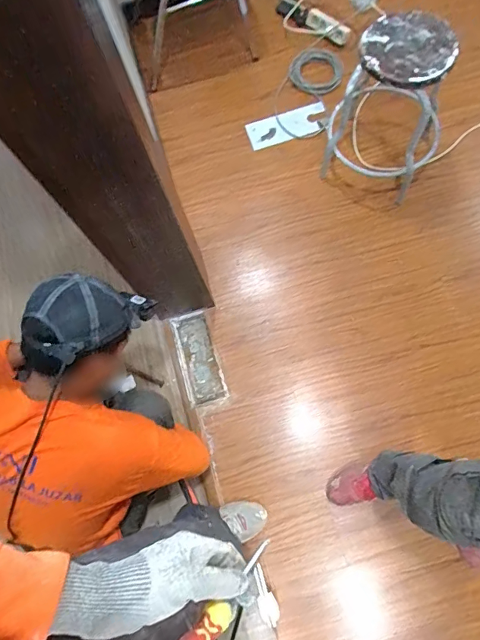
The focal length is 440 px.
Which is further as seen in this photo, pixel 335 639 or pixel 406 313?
pixel 406 313

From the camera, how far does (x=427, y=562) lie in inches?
49.67

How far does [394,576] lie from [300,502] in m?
0.33

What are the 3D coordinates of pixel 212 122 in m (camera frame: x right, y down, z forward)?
(-0.110, -0.807, 1.787)

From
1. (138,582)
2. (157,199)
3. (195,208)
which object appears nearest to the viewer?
(138,582)

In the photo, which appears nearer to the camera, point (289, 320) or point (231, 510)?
point (231, 510)

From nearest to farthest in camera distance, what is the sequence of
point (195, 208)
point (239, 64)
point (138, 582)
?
point (138, 582) < point (195, 208) < point (239, 64)

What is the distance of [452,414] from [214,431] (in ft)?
2.47

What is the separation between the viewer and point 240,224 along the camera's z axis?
1.65 meters

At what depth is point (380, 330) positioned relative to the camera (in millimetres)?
1485

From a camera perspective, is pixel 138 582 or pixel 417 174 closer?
pixel 138 582

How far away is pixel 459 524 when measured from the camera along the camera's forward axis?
73.0 centimetres

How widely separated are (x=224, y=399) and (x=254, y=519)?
37.9 cm

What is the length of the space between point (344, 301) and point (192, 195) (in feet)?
2.35

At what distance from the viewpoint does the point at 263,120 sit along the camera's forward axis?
5.826 feet

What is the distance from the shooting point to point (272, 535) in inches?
50.98

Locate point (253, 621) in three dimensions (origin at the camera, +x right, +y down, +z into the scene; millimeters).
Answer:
(38, 855, 1241)

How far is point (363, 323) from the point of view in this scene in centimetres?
149.4

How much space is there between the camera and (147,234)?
1.32m

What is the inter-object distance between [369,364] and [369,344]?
6.9 centimetres

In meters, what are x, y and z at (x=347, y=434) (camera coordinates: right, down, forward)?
(0.339, 0.362, 1.379)

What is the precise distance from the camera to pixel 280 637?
1.25m

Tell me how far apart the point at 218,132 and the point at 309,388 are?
3.549 feet
